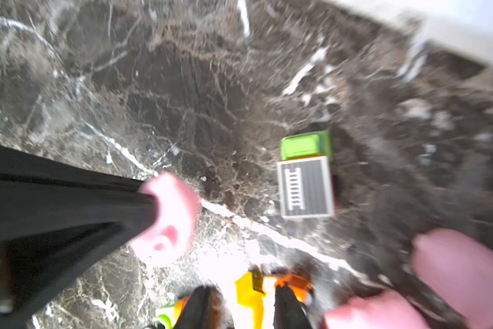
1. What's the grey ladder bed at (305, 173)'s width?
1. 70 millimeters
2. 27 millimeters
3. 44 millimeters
2. 27 millimeters
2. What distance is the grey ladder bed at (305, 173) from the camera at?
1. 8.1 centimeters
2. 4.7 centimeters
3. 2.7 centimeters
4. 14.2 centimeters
4. 14.2 centimeters
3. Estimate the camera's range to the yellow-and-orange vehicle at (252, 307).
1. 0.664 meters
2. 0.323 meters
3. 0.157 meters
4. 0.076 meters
3. 0.157 meters
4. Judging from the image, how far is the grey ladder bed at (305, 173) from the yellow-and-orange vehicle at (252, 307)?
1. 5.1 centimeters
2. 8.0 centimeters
2. 8.0 centimeters
